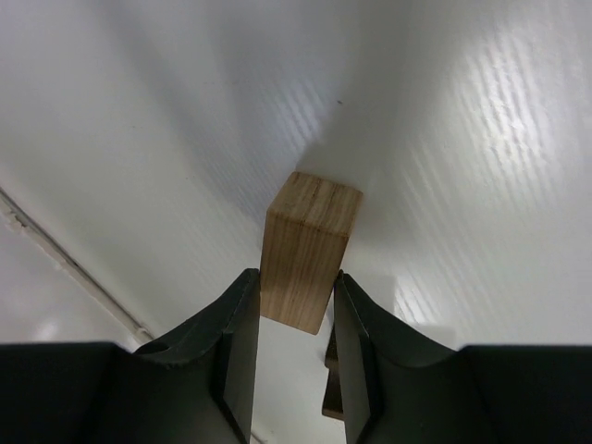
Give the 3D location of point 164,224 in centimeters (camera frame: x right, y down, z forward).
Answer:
(-7.3, -0.1, 19.1)

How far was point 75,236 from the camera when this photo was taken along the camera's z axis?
8.62 inches

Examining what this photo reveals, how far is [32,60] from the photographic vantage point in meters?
0.152

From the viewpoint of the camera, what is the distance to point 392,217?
0.498 ft

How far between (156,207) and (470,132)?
14.7cm

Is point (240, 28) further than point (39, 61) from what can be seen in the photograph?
No

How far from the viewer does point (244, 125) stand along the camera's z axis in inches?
5.68

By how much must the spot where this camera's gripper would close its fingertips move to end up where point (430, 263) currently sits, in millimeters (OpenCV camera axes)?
(59, -5, 12)

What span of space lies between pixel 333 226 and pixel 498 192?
6.4cm

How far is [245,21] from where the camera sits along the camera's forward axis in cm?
12.1

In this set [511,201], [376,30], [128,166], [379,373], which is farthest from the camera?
[128,166]

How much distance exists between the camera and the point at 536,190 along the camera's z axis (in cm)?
12.9

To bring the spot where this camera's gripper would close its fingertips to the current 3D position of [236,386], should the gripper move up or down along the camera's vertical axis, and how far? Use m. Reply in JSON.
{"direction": "down", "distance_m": 0.019}

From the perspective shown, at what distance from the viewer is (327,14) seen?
113 mm

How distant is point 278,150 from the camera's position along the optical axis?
0.482 ft

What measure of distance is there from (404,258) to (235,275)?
0.092m

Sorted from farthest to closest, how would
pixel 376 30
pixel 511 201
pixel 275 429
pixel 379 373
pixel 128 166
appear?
pixel 275 429
pixel 128 166
pixel 511 201
pixel 376 30
pixel 379 373

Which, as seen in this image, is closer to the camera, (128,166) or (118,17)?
(118,17)

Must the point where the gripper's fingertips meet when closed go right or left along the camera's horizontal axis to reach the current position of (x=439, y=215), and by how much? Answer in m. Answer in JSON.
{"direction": "right", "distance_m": 0.058}

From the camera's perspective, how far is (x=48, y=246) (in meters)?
0.226

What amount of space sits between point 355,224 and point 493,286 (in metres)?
0.067

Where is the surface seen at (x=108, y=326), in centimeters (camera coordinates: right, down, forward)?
(-14.4, 7.4, 26.7)

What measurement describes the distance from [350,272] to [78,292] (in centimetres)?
19.4

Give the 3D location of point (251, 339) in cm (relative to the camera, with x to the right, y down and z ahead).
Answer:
(-1.6, 3.6, 11.6)

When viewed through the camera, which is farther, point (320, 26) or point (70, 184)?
point (70, 184)

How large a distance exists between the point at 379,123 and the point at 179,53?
0.255 ft

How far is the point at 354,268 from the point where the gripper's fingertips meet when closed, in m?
0.038
